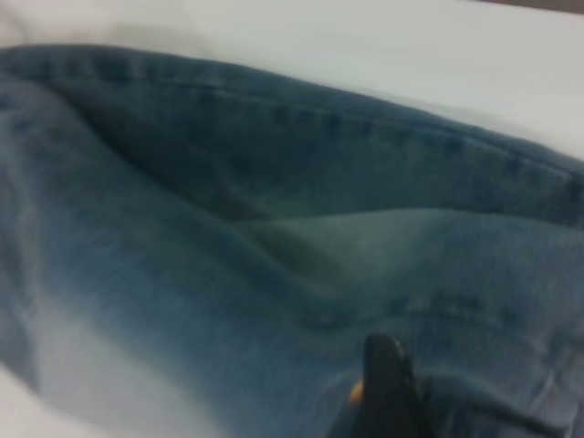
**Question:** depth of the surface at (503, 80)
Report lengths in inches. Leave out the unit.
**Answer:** 11.7

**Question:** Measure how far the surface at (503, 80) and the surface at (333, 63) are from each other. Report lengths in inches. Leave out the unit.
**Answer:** 3.8

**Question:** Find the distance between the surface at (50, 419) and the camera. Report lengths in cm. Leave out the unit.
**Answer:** 38.9

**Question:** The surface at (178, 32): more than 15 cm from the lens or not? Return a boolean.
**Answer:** true

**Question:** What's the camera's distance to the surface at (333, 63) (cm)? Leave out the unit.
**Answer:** 33.2

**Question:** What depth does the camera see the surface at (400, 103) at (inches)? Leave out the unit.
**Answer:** 12.6

